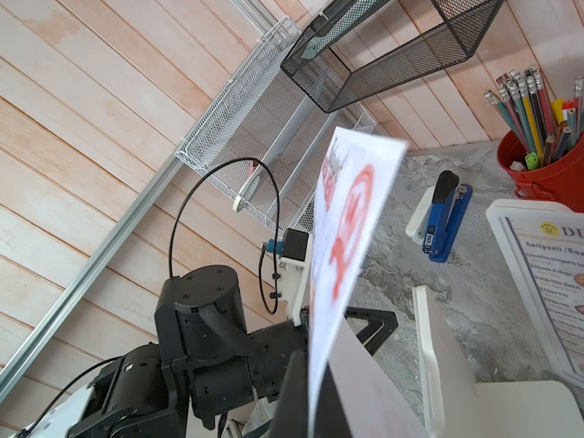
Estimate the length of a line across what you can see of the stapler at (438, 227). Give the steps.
Actual span ≈ 14.6 cm
Edge pixels: (428, 256), (458, 177)
Apparent span = √((458 − 428)² + (256 − 177)²) = 85 px
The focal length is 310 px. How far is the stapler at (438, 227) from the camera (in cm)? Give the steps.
Depth = focal length × actual span / apparent span = 310 × 14.6 / 85 = 53.2 cm
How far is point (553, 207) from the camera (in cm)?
23.8
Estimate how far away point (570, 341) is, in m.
0.300
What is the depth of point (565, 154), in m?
0.377
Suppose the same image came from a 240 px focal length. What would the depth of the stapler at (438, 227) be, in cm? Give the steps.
Depth = focal length × actual span / apparent span = 240 × 14.6 / 85 = 41.2 cm
